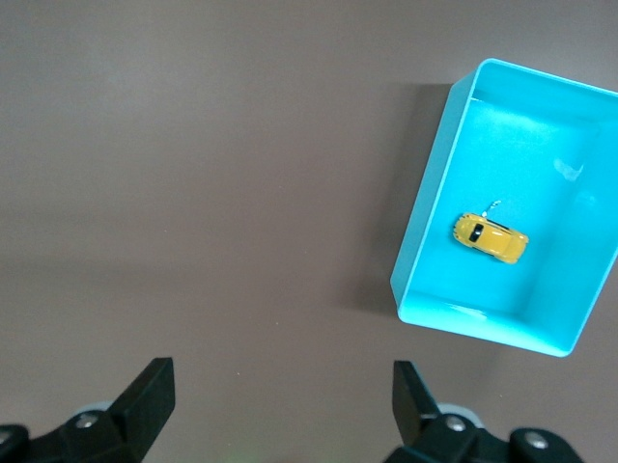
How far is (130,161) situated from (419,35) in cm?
42.4

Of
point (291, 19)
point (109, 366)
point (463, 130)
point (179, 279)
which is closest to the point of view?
point (291, 19)

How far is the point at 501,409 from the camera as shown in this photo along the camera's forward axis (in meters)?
0.627

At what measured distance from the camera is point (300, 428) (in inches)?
24.97

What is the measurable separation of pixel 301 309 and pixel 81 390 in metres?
0.393

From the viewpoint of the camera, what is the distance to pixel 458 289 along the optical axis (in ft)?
1.874

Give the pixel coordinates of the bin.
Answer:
[426,241]

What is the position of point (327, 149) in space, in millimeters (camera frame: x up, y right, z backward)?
(116, 23, -517)

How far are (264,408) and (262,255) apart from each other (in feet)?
0.888

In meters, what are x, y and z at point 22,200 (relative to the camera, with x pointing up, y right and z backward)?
(0.047, -0.414, -0.531)

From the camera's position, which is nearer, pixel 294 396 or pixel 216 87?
pixel 216 87

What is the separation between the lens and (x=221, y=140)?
20.19 inches

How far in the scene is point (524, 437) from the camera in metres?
0.097

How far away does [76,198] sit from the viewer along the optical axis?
531 millimetres

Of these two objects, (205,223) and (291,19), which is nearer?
(291,19)

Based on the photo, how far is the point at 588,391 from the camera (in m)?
0.619

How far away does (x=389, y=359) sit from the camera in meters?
0.602

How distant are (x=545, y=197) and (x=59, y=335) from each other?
2.523ft
